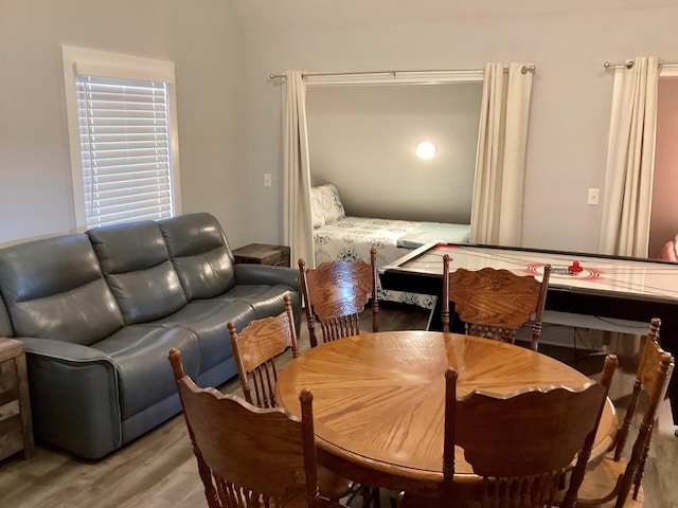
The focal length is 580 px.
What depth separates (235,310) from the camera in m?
3.59

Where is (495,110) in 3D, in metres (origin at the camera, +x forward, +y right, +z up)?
(4.16, 1.11, 1.02)

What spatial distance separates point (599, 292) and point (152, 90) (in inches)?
127

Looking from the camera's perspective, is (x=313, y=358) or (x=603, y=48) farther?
(x=603, y=48)

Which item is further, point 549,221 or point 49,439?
point 549,221

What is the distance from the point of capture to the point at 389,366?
2.10 meters

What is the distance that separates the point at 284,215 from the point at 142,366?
2395mm

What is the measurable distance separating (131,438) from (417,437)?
1800 millimetres

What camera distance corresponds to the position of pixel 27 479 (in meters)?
2.60

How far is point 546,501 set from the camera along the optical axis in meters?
1.51

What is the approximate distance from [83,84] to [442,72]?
2.48 m

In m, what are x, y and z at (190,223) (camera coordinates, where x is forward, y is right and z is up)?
(4.09, -1.04, 0.21)

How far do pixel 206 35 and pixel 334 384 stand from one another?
3551mm

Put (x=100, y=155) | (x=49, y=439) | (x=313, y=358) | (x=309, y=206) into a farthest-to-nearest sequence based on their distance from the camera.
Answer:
1. (x=309, y=206)
2. (x=100, y=155)
3. (x=49, y=439)
4. (x=313, y=358)

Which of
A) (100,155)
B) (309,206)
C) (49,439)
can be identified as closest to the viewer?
(49,439)

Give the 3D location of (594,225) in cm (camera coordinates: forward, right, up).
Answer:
(416, 182, 20)

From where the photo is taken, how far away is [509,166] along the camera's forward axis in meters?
4.22

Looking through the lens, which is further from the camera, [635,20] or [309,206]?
[309,206]

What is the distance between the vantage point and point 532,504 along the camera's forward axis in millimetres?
1449

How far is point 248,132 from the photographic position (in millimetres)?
5156

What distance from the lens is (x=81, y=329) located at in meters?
3.09

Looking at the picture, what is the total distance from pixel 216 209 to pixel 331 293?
2466mm

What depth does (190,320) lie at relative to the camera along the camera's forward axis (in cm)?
346
